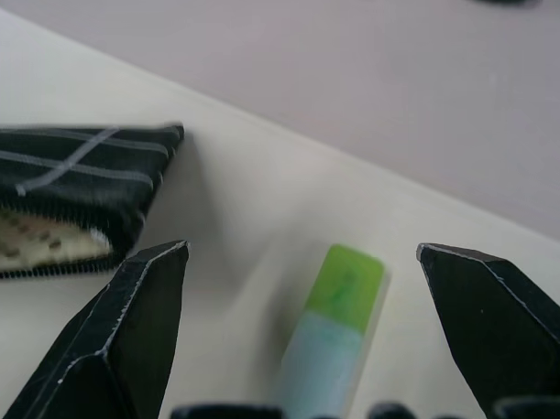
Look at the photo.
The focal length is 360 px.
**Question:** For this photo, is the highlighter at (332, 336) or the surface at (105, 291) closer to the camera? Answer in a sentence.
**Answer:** The surface at (105, 291) sits closer.

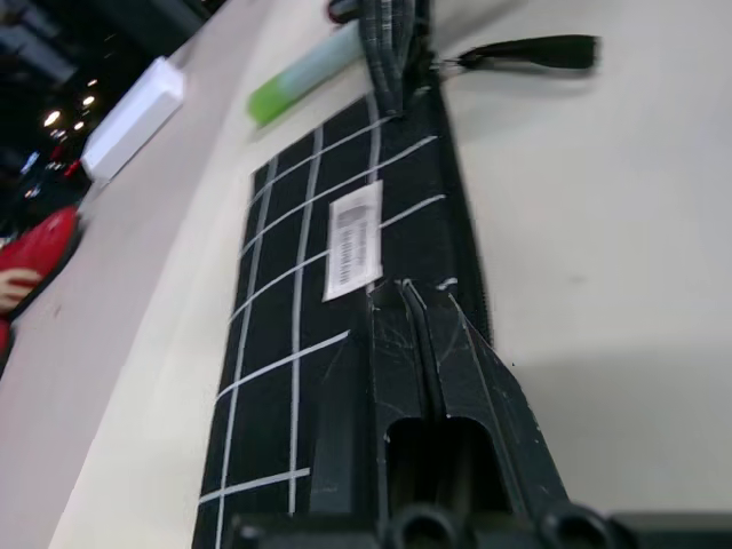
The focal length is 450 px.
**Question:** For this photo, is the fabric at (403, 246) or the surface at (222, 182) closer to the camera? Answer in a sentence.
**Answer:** The fabric at (403, 246) sits closer.

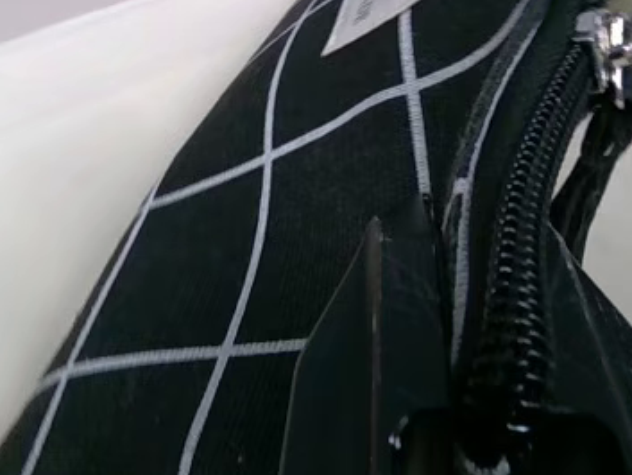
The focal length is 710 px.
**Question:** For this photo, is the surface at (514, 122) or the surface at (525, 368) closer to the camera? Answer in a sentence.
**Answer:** The surface at (525, 368) sits closer.

